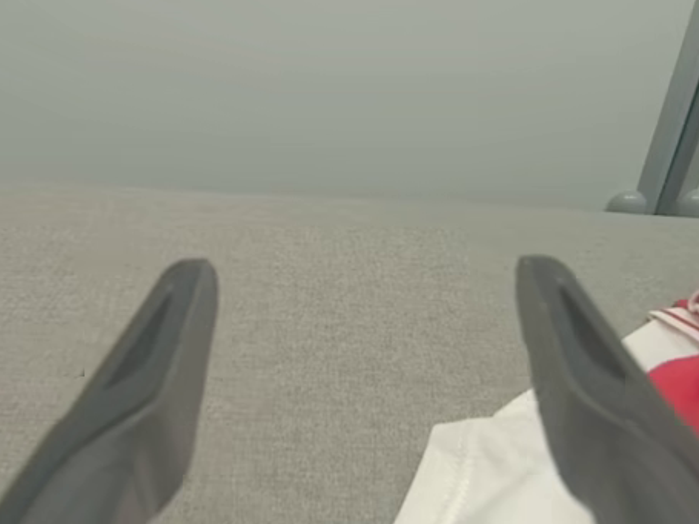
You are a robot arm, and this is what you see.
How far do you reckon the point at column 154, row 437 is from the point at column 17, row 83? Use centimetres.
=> 67.8
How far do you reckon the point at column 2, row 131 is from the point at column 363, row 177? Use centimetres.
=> 33.7
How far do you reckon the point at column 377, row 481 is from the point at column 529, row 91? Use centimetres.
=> 52.4
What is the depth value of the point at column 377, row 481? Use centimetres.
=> 26.0
